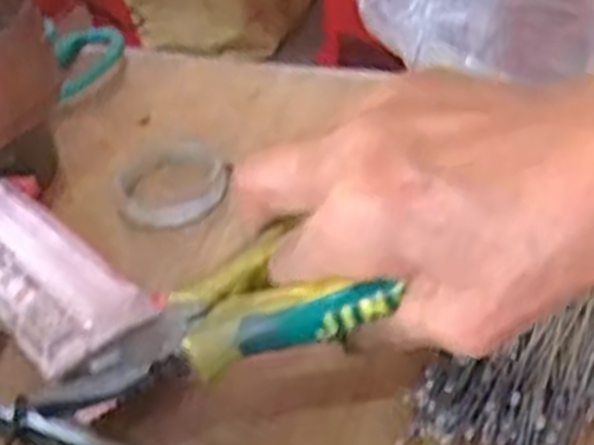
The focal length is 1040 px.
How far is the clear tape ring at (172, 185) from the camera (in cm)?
43.7
